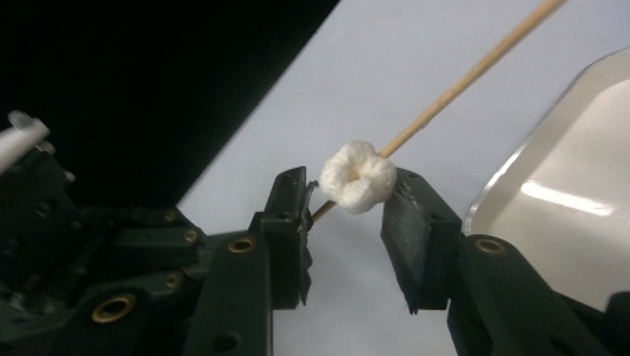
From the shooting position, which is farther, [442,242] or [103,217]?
[103,217]

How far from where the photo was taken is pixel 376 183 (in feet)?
0.283

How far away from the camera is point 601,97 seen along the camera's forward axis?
18.4 cm

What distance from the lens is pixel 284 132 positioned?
36.6 cm

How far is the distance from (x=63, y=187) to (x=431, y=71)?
0.271 metres

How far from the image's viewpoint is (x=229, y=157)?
0.415 m

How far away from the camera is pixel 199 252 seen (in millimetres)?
147

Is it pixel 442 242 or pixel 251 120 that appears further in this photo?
pixel 251 120

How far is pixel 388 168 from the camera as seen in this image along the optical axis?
8.8 cm

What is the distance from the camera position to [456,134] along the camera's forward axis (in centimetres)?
23.2

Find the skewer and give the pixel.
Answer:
[459, 82]

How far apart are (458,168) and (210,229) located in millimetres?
268

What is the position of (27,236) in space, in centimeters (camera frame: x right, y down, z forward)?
(-12.4, 2.5, 13.8)

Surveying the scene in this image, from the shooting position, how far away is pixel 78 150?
0.545 m

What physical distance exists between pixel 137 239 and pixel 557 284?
0.204 meters

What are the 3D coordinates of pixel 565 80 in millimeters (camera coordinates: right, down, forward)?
(159, -62, 203)

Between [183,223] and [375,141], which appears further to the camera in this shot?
[375,141]

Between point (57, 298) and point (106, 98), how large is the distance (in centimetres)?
49.0

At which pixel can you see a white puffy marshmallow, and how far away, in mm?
[358, 178], 87 mm
